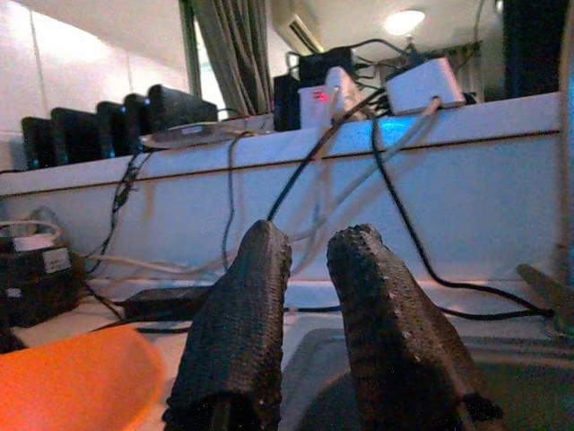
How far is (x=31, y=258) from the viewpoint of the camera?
1.755ft

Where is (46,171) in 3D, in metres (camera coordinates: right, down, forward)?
(-0.411, -0.070, 0.608)

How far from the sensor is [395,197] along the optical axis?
0.354 m

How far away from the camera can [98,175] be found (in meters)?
0.568

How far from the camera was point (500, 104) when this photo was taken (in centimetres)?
36.1

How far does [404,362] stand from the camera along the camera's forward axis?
0.061 meters

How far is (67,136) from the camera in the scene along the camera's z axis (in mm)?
648

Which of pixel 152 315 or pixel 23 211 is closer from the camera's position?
pixel 152 315

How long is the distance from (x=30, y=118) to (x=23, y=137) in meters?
0.041

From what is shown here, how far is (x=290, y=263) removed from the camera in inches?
3.73

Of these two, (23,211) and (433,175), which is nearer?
(433,175)

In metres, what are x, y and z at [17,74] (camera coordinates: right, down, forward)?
(-0.562, -0.286, 0.743)

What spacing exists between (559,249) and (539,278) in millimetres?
49

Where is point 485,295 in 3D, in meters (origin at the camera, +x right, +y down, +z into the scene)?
(0.224, 0.095, 0.399)

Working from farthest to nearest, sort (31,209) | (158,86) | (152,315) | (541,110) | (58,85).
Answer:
1. (58,85)
2. (31,209)
3. (158,86)
4. (152,315)
5. (541,110)

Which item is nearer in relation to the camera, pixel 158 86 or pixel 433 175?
pixel 433 175

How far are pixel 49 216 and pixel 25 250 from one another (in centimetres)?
12.3

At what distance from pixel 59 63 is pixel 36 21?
88 mm

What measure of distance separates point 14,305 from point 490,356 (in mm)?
620

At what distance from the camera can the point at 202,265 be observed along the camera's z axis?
1.755ft

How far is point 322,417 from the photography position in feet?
0.967

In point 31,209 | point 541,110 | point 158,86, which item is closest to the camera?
point 541,110

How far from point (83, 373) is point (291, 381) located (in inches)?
6.88
